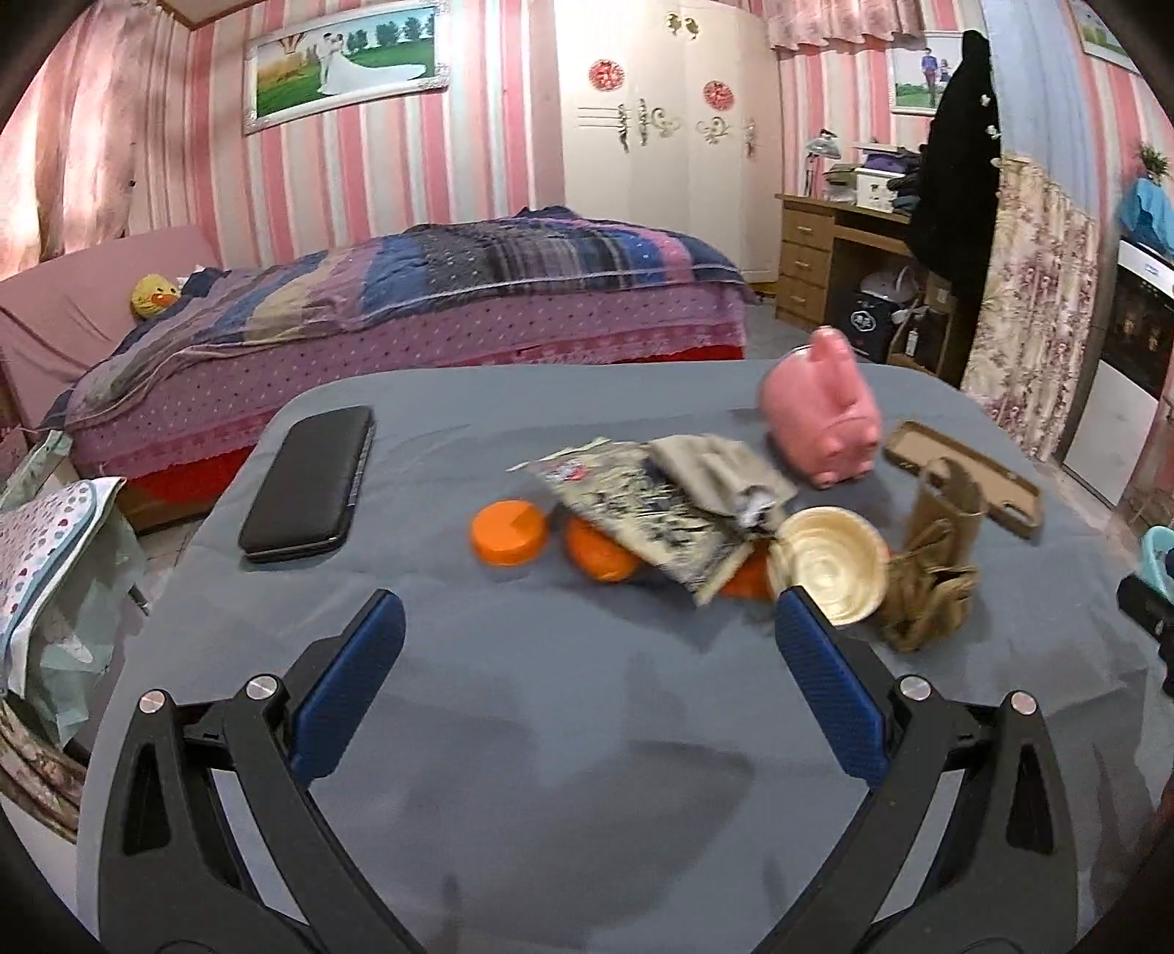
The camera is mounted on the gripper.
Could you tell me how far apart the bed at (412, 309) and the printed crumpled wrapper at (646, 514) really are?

91.4 cm

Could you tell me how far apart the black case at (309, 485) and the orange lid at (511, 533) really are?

15.1 cm

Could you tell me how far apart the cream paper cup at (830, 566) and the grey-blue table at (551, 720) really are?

14.7 cm

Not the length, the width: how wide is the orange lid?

4.1 cm

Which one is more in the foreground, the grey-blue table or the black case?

the grey-blue table

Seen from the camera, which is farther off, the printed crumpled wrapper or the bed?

the bed

